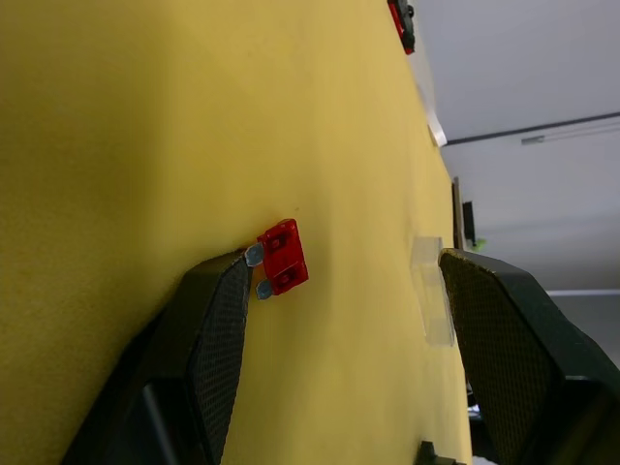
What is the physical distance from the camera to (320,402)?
0.432 feet

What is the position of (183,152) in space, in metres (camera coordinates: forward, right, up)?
(0.088, -0.029, 0.018)

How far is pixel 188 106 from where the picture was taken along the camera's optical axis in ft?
0.299

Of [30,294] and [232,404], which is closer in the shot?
[30,294]

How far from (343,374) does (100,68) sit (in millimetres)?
133

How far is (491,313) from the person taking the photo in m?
0.073

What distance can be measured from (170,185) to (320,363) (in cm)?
8.5

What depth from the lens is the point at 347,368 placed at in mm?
158

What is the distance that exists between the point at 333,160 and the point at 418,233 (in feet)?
0.700

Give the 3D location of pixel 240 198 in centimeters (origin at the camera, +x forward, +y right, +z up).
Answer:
(10.6, -1.9, 0.9)

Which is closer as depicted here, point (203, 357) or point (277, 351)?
point (203, 357)

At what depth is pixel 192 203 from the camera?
88 mm

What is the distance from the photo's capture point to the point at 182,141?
0.088 metres

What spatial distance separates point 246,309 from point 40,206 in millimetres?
51

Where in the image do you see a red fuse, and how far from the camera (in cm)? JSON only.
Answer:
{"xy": [284, 256], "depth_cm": 11.0}

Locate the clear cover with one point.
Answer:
(431, 290)

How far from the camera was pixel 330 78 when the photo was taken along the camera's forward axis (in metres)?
0.183

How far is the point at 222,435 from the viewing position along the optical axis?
72mm
